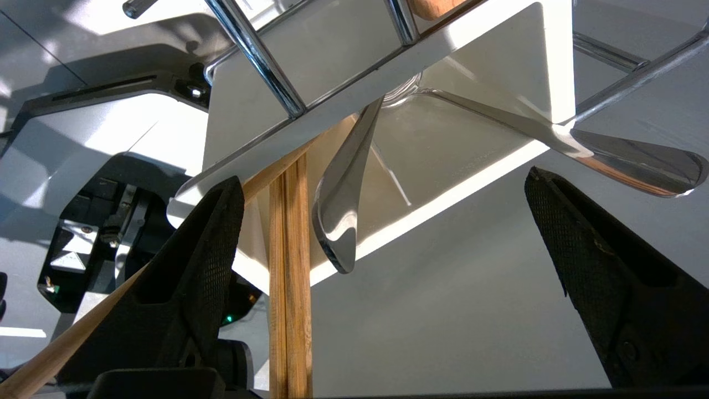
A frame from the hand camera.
1. At what distance from the camera does the surface at x=400, y=142 appear?
Along the camera's viewing axis, the surface at x=400, y=142 is 19.7 centimeters out.
2. Distance from camera to the surface at x=413, y=153: does it exceed 8 centimeters? Write 1 for yes and 0 for no.
1
3. How far into the scene is the white cutlery holder @ x=471, y=71, counting from the camera?
The white cutlery holder @ x=471, y=71 lies at roughly 18.1 centimeters from the camera.
4. Depth reading at the wooden chopsticks @ x=288, y=277?
From the lens, the wooden chopsticks @ x=288, y=277 is about 15.1 centimeters away.
5. Which has the larger depth value, the surface at x=392, y=157 or the surface at x=304, y=137?
Of the pair the surface at x=392, y=157 and the surface at x=304, y=137, the one farther out is the surface at x=392, y=157.
6. How far from the white cutlery holder @ x=471, y=71 is the wooden chopsticks @ x=288, y=277?
Straight-line distance, the wooden chopsticks @ x=288, y=277 to the white cutlery holder @ x=471, y=71: 13.5 centimeters.
7. quick q: the surface at x=522, y=66 under 34 centimeters from the cam? Write 1 for yes and 0 for no.
1
